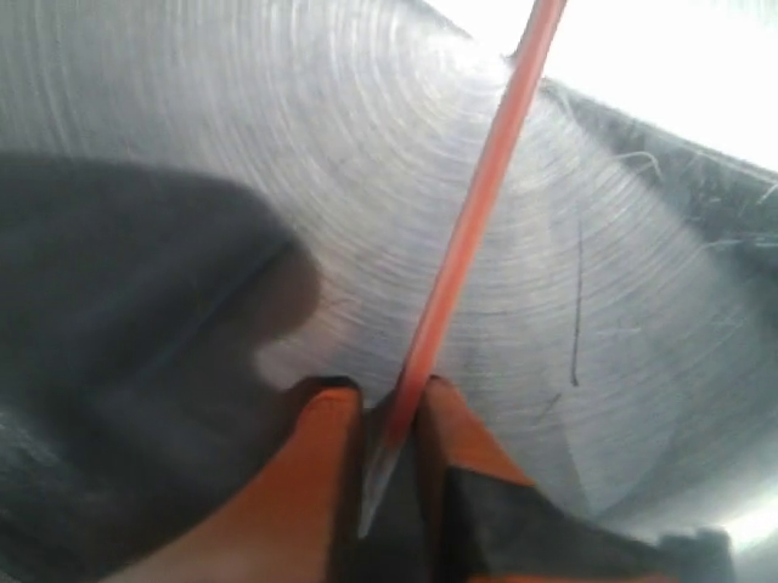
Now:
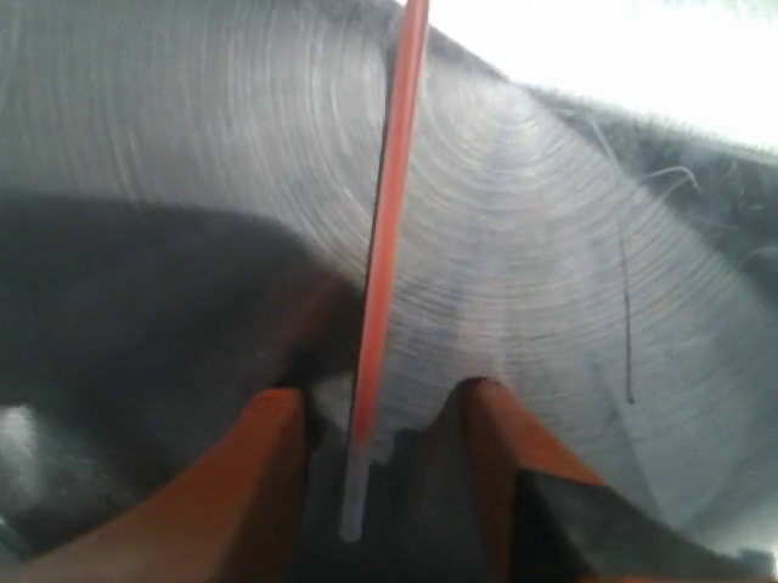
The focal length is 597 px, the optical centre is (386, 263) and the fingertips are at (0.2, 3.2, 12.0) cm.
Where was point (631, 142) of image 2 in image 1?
[599, 122]
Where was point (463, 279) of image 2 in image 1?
[418, 250]
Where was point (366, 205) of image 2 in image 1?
[322, 164]
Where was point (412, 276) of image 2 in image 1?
[366, 242]
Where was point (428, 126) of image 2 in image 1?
[392, 82]
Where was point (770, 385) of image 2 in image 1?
[708, 376]
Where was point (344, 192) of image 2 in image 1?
[299, 147]
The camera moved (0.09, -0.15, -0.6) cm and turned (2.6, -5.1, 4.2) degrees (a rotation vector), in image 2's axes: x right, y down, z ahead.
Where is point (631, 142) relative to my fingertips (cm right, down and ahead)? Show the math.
Match in image 1: (599, 122)
Lens distortion: small
Without the rotation = (599, 122) rotated by (-2.6, 5.1, -4.2) degrees = (648, 128)
Disparity in x = 648 − 631 = 17 px
Pixels from centre = 648 − 386 = 262 px
Depth = (focal length × move right − pixels from centre × move ahead) ÷ disparity = (597 × 0.09 − 262 × (-0.6)) ÷ 17 = (53.73 − (-157.2)) ÷ 17 = 210.93 ÷ 17 = 12.4 cm
Right of the camera = (x − centre x) × depth ÷ focal length = (631 − 386) × 12.4 ÷ 597 = 5.1 cm
Down from the camera = (y − centre y) × depth ÷ focal length = (142 − 263) × 12.4 ÷ 597 = -2.5 cm
From the fingertips = (right, down, depth) − fingertips = (5.1, -2.5, 12.4) − (0.2, 3.2, 12.0) = (4.9, -5.7, 0.4) cm
Between the fingers? no
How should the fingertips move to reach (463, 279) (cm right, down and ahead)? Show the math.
Match in image 1: (418, 250)
Lens distortion: small
Without the rotation = (418, 250) rotated by (-2.6, 5.1, -4.2) degrees = (472, 273)
Disparity in x = 472 − 463 = 9 px, too small to triangulate
Depth by eye ≈ 11.9 cm
Right of the camera = (x − centre x) × depth ÷ focal length = (463 − 386) × 11.9 ÷ 597 = 1.5 cm
Down from the camera = (y − centre y) × depth ÷ focal length = (279 − 263) × 11.9 ÷ 597 = 0.3 cm
From the fingertips = (right, down, depth) − fingertips = (1.5, 0.3, 11.9) − (0.2, 3.2, 12.0) = (1.3, -2.9, -0.1) cm
Between the fingers? no
